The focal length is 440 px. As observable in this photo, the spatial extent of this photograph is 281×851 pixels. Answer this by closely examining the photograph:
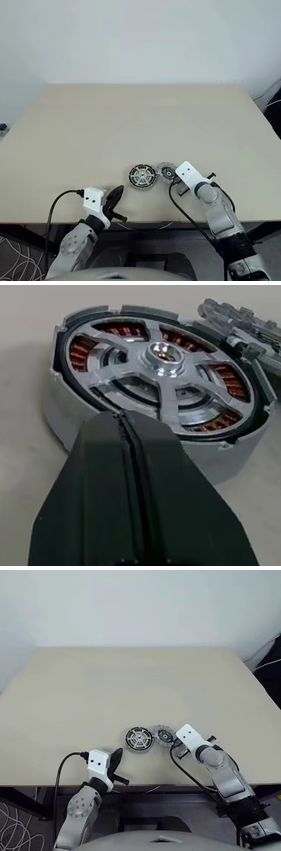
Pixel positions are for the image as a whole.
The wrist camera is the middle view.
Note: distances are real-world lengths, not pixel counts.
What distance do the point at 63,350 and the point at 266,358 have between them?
100mm

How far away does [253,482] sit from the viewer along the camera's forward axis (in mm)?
191

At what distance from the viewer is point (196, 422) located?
16.3 cm

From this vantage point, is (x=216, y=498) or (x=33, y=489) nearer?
(x=216, y=498)

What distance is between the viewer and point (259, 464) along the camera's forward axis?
20.0 cm

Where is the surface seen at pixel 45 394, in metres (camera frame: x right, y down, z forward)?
(-0.042, -0.014, 0.191)

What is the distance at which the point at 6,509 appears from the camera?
143mm

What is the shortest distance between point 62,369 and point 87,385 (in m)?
0.014

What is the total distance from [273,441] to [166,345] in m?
0.073

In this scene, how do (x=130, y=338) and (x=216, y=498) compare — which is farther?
(x=130, y=338)

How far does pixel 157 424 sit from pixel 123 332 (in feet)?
0.357

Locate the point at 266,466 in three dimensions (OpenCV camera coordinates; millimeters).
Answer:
(54, 18, 200)

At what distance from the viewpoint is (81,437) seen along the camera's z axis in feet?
0.270

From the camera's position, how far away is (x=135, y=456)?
0.246ft

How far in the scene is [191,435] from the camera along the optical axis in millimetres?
150

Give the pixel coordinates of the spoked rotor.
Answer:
(162, 355)

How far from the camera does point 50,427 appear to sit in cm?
17.7

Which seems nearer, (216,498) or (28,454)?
(216,498)
